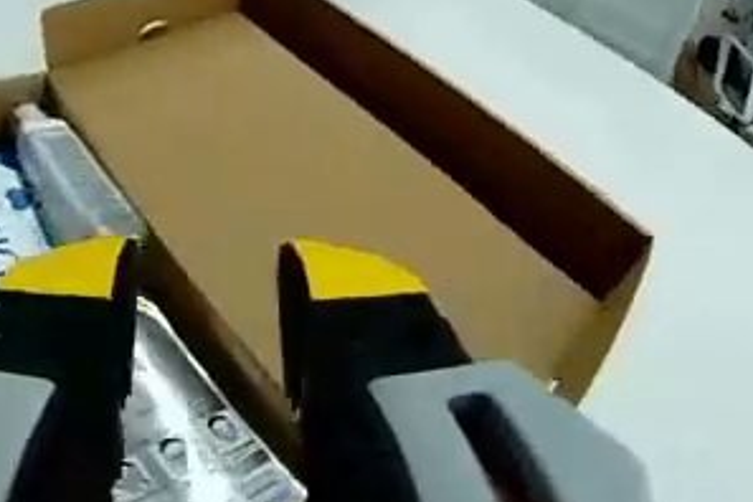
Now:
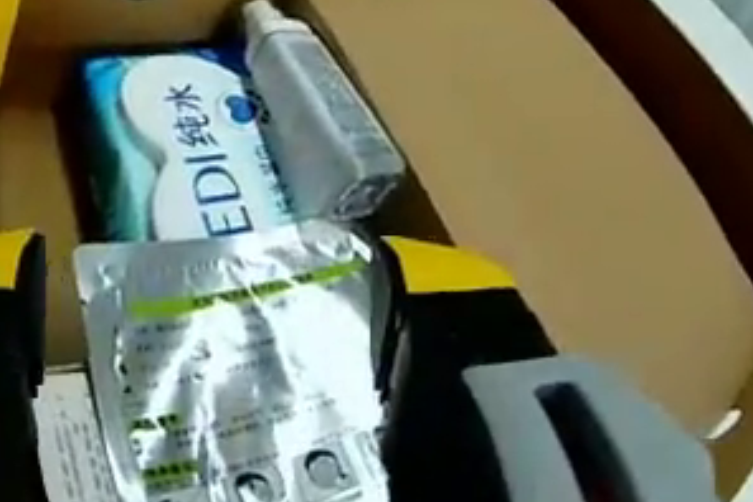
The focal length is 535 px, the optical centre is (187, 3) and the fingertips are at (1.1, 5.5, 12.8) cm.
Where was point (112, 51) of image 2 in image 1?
out of view
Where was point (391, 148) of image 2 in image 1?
[133, 214]
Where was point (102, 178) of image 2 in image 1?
out of view
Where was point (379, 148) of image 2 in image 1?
[120, 216]
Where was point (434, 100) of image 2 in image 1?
[175, 169]
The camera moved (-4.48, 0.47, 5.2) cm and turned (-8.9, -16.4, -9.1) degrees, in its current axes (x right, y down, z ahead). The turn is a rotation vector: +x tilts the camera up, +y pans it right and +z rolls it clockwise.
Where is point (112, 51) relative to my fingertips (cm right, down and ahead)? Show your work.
Match in image 1: out of view, so can't triangulate
Depth ~ 26.3 cm
Right of the camera = (x - centre x) * depth / focal length = (112 - 187) * 26.3 / 535 = -3.7 cm
Down from the camera = (y - centre y) * depth / focal length = (51 - 3) * 26.3 / 535 = 2.4 cm
Offset = (right, down, depth) - fingertips = (-3.7, 2.4, 26.3) - (1.1, 5.5, 12.8) = (-4.8, -3.1, 13.5) cm
Between the fingers? no
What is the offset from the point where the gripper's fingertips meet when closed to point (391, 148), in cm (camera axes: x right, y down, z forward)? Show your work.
Match in image 1: (133, 214)
Lens distortion: too large to triangulate
Depth ~ 17.5 cm
Right of the camera ~ 7.3 cm
Down from the camera ~ 5.2 cm
Offset = (right, down, depth) - fingertips = (7.3, 5.2, 17.5) - (1.1, 5.5, 12.8) = (6.2, -0.3, 4.7) cm
Between the fingers? no
